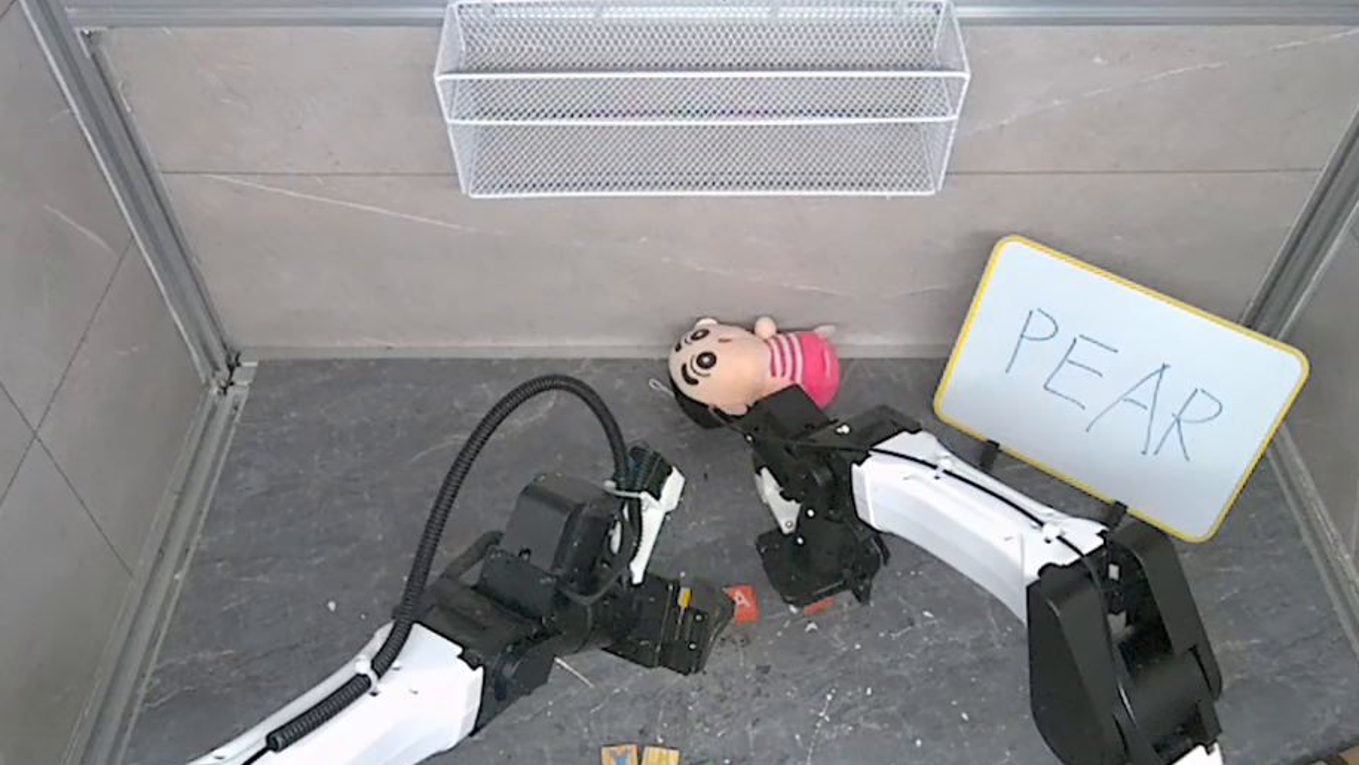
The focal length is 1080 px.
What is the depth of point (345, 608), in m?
1.028
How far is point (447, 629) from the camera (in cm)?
60.7
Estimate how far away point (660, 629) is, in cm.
75.4
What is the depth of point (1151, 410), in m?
1.031
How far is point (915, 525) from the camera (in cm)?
72.2
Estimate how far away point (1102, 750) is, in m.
0.602
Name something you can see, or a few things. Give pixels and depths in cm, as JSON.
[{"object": "white wire mesh basket", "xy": [529, 116], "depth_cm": 95.5}]
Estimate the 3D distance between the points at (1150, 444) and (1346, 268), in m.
0.306
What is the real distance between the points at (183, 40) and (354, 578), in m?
0.516
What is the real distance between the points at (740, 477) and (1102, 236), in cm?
46.1
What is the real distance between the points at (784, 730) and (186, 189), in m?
0.800
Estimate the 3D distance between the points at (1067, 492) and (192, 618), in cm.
86.8
